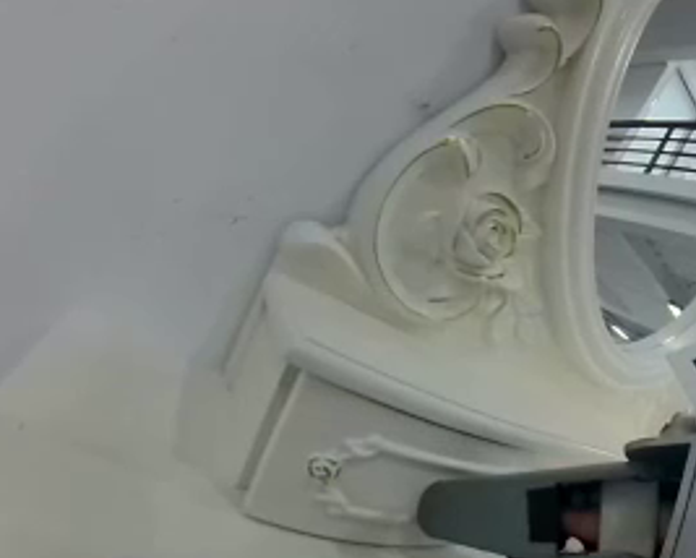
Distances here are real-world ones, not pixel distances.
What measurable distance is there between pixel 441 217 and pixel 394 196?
0.04m

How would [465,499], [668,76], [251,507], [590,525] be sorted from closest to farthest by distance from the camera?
1. [590,525]
2. [465,499]
3. [251,507]
4. [668,76]

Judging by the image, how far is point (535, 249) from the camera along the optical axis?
1.060 ft

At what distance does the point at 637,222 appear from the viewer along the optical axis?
120.05 inches

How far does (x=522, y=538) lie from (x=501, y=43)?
35.5 cm

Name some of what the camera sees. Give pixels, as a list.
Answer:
- dressing table [45,501]

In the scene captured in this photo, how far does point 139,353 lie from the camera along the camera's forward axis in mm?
274

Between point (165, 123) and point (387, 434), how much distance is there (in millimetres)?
239

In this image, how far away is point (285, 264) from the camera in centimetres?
27.9

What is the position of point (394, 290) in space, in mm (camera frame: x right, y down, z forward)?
(33, 8, 292)

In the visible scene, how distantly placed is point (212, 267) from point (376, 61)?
0.19m

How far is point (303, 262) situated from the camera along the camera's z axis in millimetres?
277

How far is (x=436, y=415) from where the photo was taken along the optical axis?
168 millimetres

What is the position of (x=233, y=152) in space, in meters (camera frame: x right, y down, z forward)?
(-0.078, -0.085, 0.283)

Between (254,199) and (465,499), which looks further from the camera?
(254,199)

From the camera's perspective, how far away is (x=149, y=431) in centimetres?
20.9

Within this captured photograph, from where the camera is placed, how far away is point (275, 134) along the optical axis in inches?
11.32

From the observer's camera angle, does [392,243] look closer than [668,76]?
Yes
